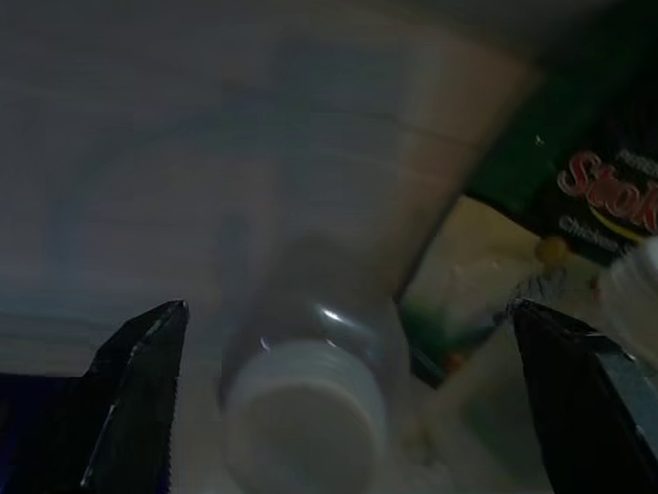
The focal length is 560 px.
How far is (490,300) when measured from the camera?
0.828 ft

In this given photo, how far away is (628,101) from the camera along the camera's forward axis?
20.2 cm

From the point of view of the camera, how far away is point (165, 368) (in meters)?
0.094

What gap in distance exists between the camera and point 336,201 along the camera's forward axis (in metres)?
0.232

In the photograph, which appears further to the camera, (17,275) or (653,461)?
(17,275)

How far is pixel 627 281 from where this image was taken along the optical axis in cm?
15.6

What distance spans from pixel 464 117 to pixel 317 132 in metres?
0.057

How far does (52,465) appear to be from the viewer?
6.4 centimetres

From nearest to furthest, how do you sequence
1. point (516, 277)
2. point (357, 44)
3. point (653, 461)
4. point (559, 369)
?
point (653, 461)
point (559, 369)
point (357, 44)
point (516, 277)

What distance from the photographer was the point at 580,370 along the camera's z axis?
0.082 meters

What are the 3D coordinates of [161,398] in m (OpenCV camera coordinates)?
(-0.028, 0.025, 0.091)

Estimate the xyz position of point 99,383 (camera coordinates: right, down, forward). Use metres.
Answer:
(-0.032, 0.019, 0.076)

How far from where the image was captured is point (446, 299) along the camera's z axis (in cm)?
25.7

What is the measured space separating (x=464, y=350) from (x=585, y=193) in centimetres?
9.4

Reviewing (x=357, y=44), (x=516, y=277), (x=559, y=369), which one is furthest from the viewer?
(x=516, y=277)

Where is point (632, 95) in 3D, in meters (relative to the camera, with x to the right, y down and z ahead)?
(0.107, -0.053, 0.201)

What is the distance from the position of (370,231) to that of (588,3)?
115 mm

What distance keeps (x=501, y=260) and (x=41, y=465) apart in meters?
0.207

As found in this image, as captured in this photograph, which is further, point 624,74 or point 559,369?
point 624,74

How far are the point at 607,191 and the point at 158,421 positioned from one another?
194 millimetres

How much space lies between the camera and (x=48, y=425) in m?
0.070

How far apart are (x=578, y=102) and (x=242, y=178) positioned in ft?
0.413

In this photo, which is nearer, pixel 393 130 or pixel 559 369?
pixel 559 369
